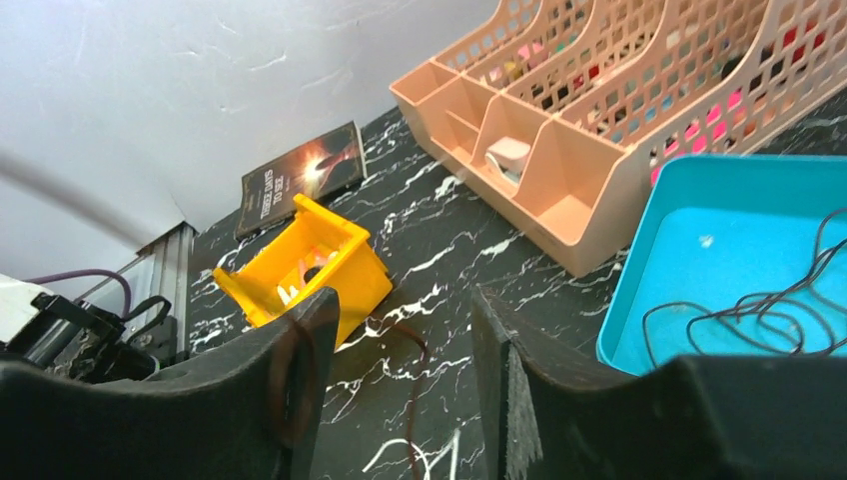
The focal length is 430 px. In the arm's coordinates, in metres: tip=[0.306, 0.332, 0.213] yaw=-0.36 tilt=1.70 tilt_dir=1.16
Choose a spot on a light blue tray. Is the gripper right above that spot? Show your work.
Light blue tray: at (736, 212)
Spot straight below the gripper: below the picture
Gap right in the picture ~ 0.196 m
Gap up in the picture ~ 0.159 m
Picture right, in the arm's axes = (cos(yaw), sin(yaw)) = (cos(-0.36), sin(-0.36)) = (0.936, -0.352)
Picture up, in the arm's axes = (-sin(yaw), cos(yaw)) = (0.352, 0.936)
Move = gap right * picture right + gap up * picture up = 0.196 * (0.936, -0.352) + 0.159 * (0.352, 0.936) = (0.239, 0.080) m
New position = tip + move = (0.306, 0.332) + (0.239, 0.080) = (0.545, 0.412) m
Distance to move = sqrt(0.239**2 + 0.080**2) = 0.252 m
Lined up (within 0.02 m)? 0.252 >= 0.02, so no
